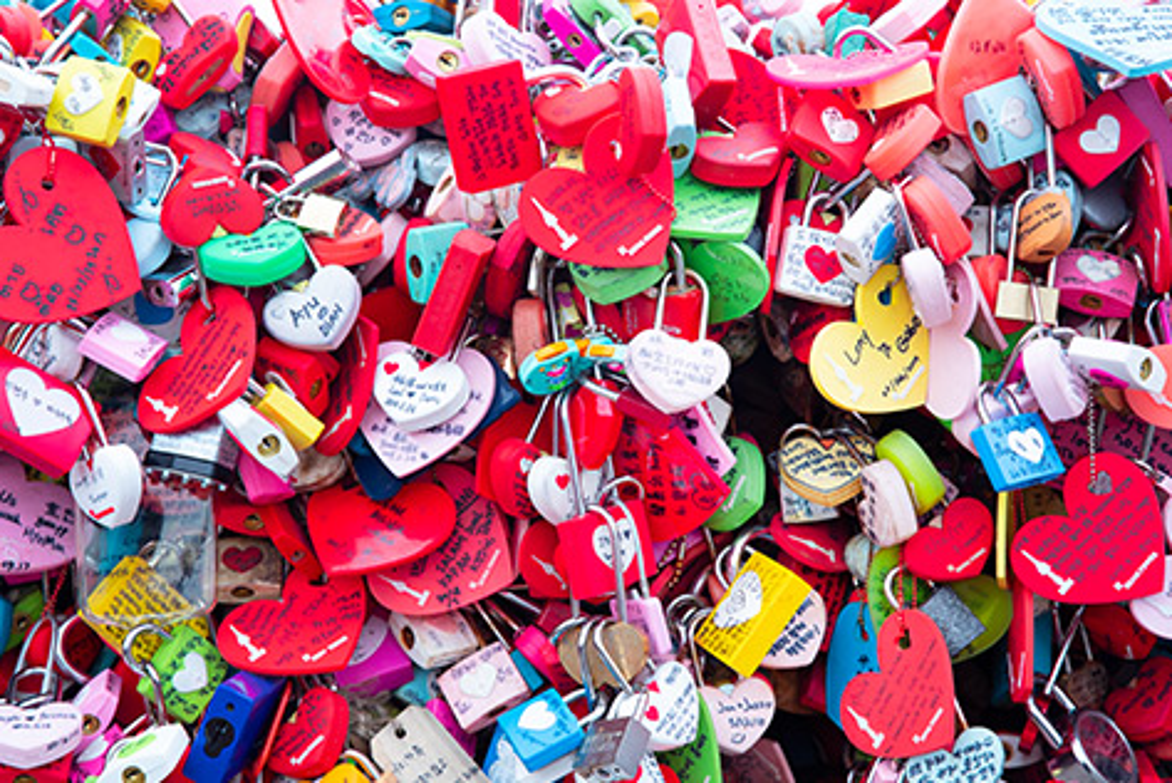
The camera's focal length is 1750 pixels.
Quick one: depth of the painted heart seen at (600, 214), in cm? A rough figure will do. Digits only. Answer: 89
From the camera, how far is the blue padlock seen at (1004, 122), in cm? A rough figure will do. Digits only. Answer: 91
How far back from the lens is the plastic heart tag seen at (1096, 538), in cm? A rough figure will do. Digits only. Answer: 90
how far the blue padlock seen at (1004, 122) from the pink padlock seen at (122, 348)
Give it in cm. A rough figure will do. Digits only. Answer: 47
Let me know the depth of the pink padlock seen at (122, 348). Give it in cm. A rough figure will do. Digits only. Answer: 88
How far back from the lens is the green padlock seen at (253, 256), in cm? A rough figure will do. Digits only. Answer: 89
